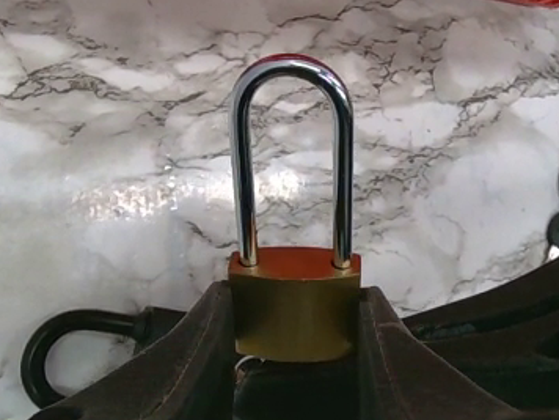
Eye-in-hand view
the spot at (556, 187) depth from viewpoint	15.4 inches
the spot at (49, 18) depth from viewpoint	10.0 inches
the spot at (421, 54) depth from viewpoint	13.6 inches
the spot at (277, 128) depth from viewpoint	11.7 inches
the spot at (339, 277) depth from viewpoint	5.3 inches
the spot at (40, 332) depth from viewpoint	9.0 inches
